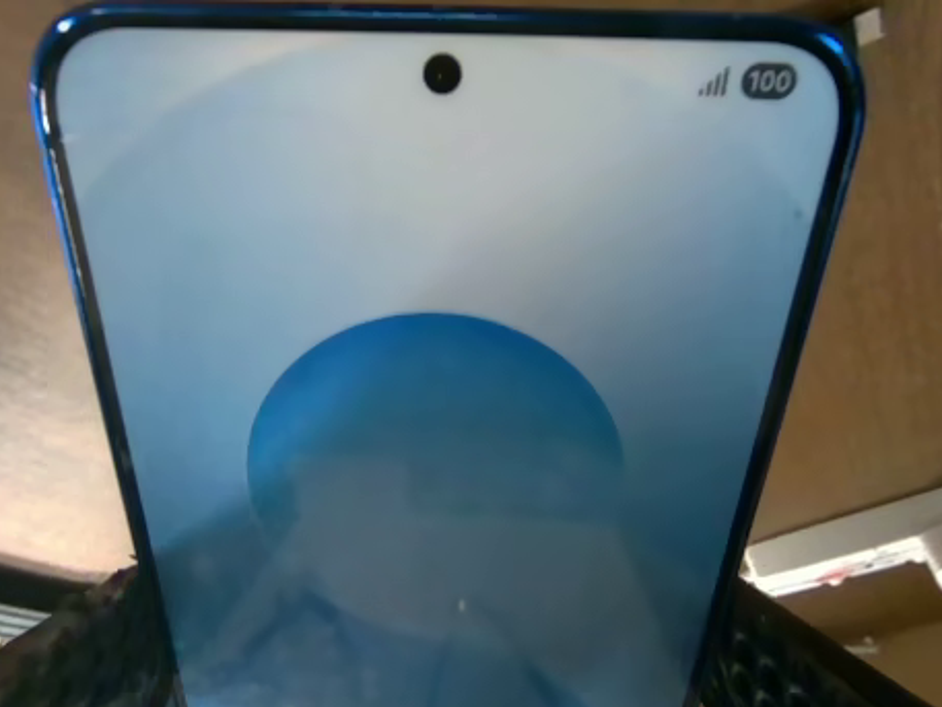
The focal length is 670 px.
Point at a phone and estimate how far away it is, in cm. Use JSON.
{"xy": [450, 225], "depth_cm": 6.5}
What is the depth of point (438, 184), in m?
0.063
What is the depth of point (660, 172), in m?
0.063
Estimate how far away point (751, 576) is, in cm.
47.0
